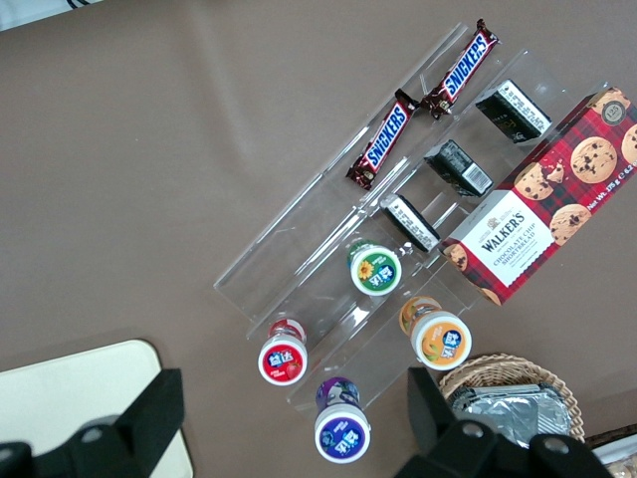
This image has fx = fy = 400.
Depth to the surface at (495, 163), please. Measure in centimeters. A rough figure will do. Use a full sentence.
From where the picture was taken, the surface at (495, 163) is about 57 cm away.

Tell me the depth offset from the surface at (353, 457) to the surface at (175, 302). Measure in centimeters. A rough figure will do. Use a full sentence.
The offset in depth of the surface at (175, 302) relative to the surface at (353, 457) is 17 cm.

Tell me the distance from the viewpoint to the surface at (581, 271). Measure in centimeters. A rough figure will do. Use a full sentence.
Measured from the camera, the surface at (581, 271) is 58 cm away.

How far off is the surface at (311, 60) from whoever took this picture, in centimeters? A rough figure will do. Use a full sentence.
Looking through the camera, the surface at (311, 60) is about 55 cm away.

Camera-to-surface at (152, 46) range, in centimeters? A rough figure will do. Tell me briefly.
The surface at (152, 46) is at a depth of 54 cm.

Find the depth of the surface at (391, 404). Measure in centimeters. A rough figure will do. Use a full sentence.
The z-distance from the camera to the surface at (391, 404) is 60 cm.

